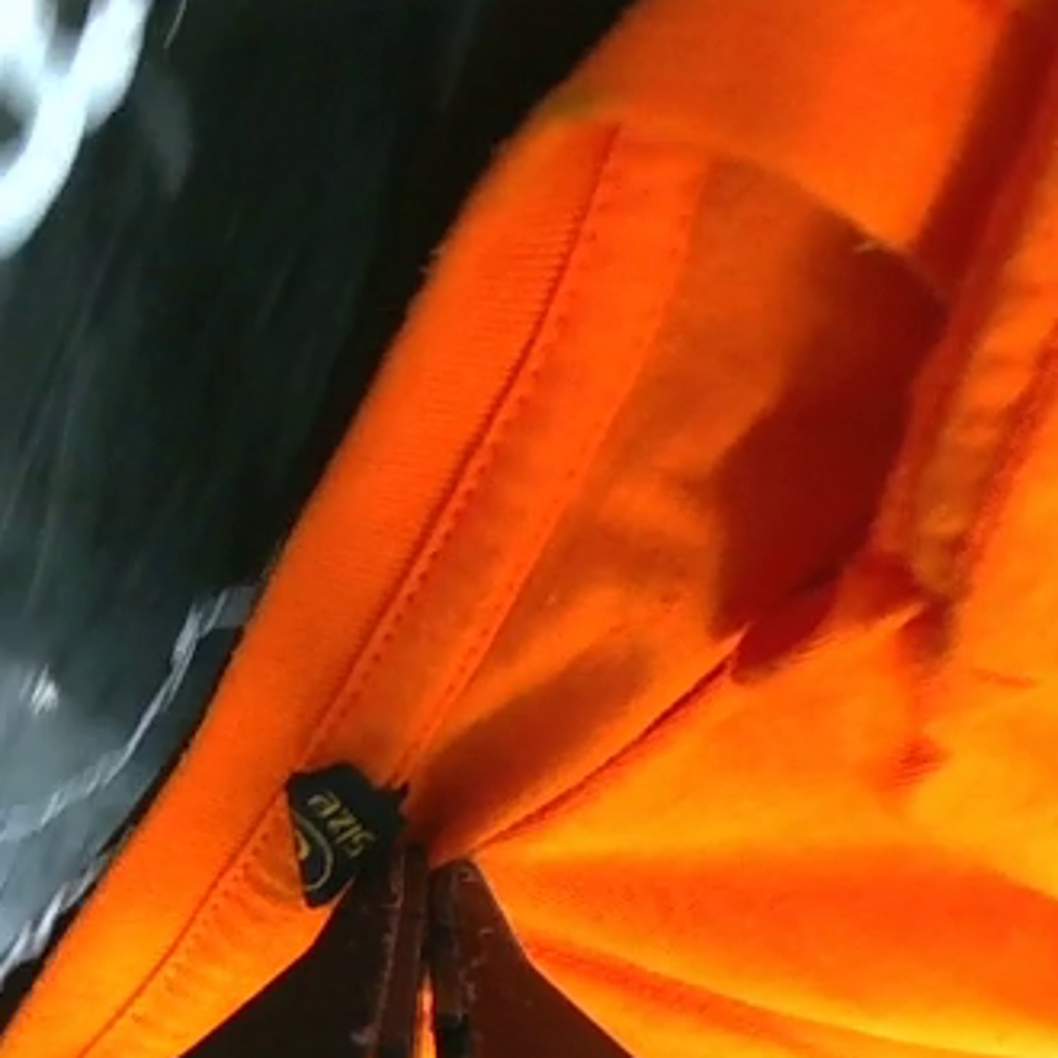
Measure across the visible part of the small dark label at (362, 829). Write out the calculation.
Real size ≈ 1.1 cm
Opposite edges: (297, 840), (401, 823)
Size in the image = √((401 − 297)² + (840 − 823)²) = 105 px
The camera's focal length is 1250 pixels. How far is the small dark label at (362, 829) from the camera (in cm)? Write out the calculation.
Depth = focal length × real size ÷ size in the image = 1250 × 1.1 ÷ 105 = 13.1 cm
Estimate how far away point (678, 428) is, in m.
0.12
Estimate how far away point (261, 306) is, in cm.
10.7
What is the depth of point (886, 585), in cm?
12.6
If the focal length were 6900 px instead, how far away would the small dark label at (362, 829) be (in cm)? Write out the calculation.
Depth = focal length × real size ÷ size in the image = 6900 × 1.1 ÷ 105 = 72.3 cm
